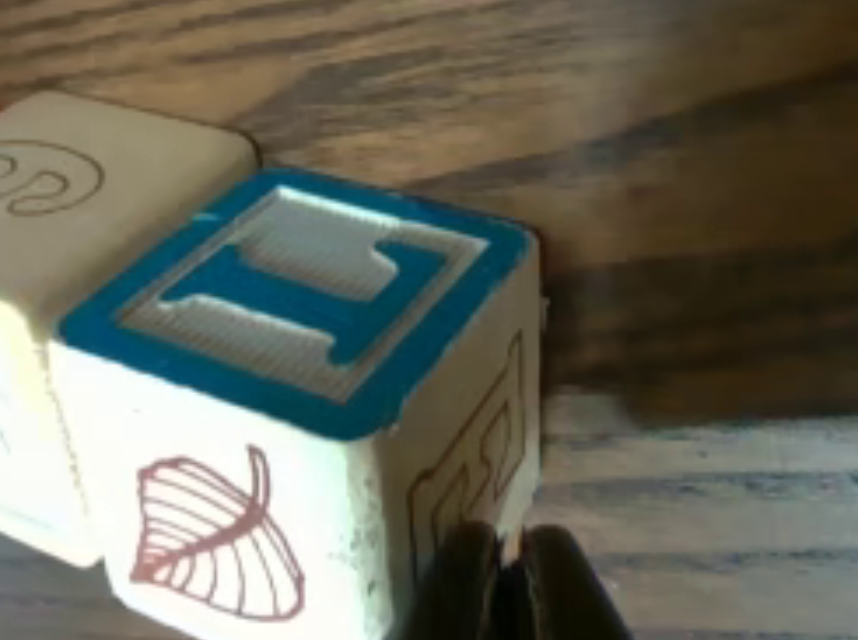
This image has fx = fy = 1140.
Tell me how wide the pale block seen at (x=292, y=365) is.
0.046 m
